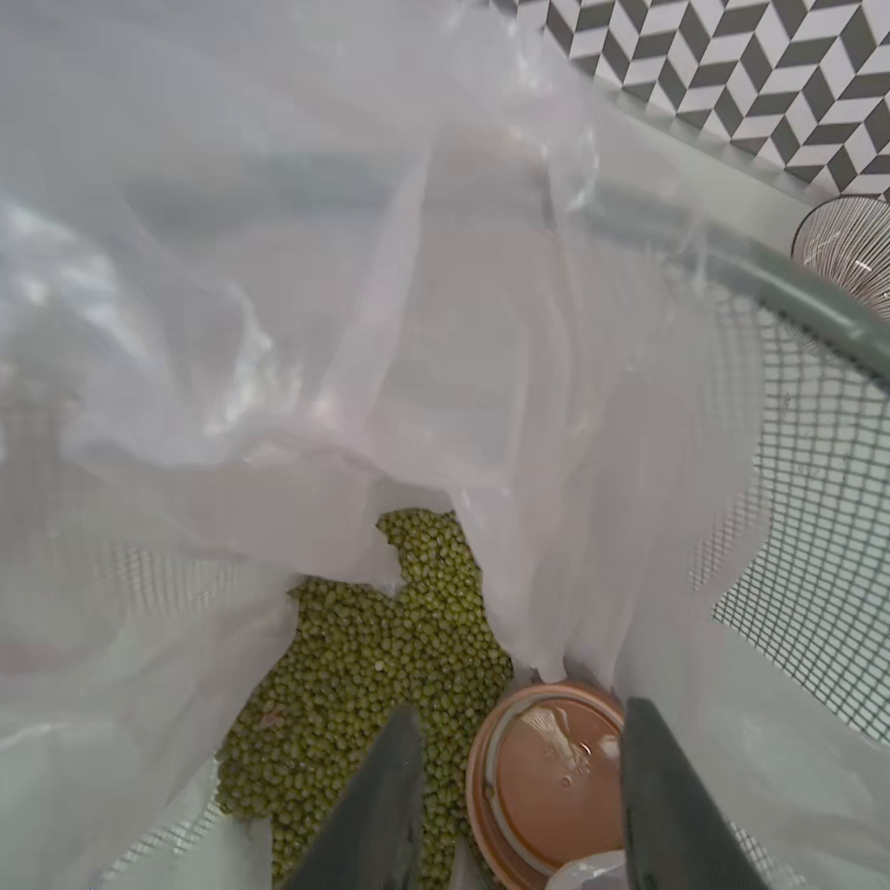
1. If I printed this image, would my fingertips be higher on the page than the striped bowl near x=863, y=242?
no
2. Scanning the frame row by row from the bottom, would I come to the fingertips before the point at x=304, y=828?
no
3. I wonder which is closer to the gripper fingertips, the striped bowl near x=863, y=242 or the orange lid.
orange lid
